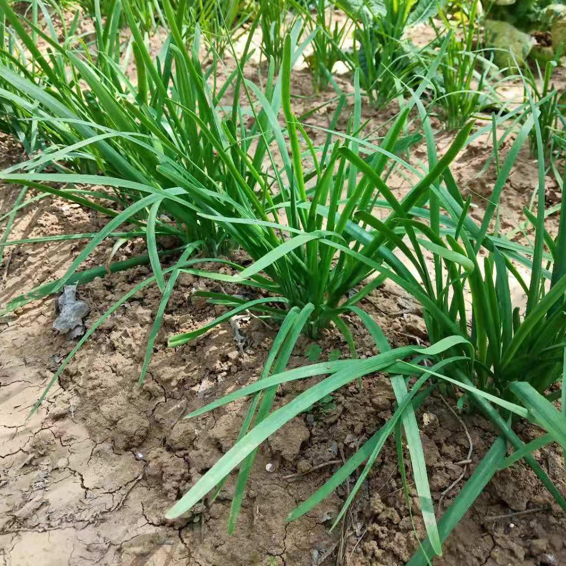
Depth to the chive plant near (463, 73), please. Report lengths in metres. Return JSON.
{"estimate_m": 0.940}

